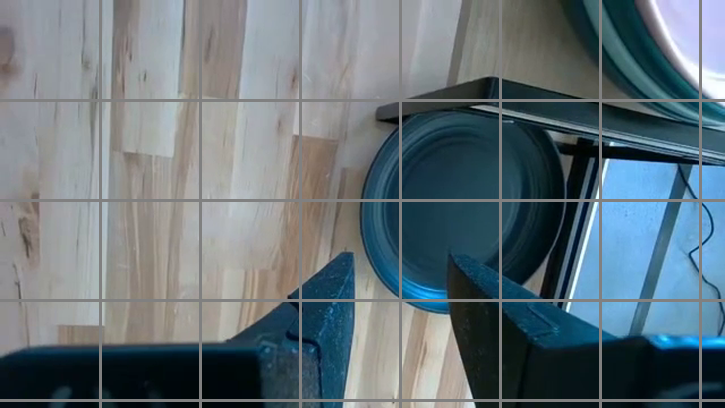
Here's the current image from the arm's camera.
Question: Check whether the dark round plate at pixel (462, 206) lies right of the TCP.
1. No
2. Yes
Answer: 2. Yes

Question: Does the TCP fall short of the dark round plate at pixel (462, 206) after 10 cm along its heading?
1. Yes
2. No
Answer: 1. Yes

